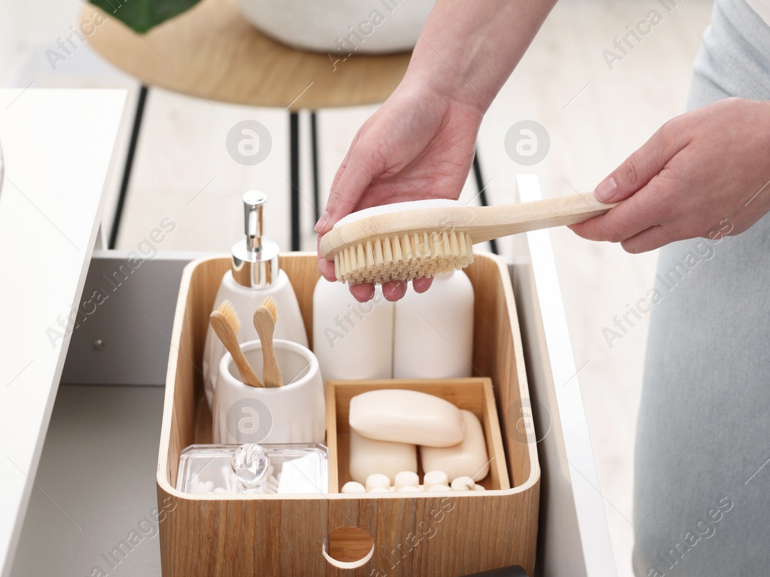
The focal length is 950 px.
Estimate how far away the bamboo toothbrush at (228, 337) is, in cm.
60.0
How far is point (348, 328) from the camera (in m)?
0.68
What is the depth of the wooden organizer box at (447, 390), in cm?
67.8
